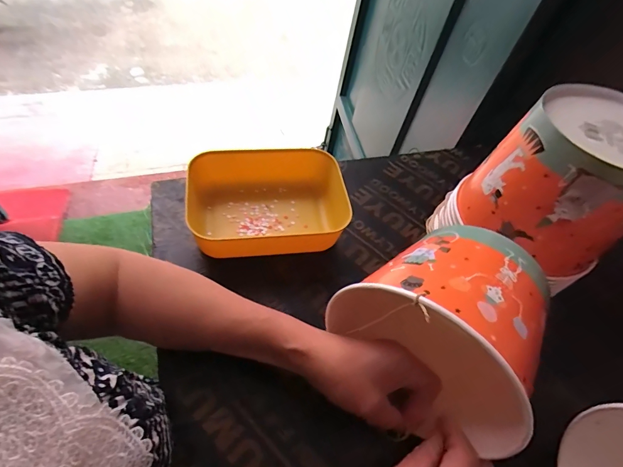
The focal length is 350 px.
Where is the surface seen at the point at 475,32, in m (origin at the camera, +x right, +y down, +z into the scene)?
(0.288, -0.356, 0.650)

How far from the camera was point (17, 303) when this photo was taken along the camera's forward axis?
0.211m

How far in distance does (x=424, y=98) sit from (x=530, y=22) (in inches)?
12.36

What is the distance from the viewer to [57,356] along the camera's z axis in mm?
204

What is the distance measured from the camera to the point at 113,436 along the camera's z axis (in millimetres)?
204

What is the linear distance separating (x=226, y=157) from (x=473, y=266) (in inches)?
12.41

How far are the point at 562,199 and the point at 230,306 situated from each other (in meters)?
0.315

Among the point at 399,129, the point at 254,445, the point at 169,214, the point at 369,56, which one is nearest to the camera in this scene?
the point at 254,445

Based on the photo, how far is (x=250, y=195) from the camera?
48.6 centimetres

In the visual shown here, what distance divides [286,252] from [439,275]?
0.196 m

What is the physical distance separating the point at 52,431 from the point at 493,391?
0.317 m

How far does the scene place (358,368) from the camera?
11.41 inches

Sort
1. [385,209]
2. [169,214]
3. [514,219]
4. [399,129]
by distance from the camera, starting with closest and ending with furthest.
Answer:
[514,219] → [169,214] → [385,209] → [399,129]

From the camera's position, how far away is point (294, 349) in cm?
29.7

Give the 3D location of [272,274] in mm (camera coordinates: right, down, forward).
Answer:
(-49, 51, 434)

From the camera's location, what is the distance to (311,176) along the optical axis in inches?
19.29

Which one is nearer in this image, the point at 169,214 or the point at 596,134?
the point at 596,134

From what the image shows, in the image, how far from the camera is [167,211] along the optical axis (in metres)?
0.456

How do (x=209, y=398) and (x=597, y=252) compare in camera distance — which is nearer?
(x=209, y=398)

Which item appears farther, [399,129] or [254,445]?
[399,129]

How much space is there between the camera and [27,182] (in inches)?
75.80

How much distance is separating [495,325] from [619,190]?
0.175 metres

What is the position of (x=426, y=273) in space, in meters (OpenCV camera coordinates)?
(0.088, 0.031, 0.281)
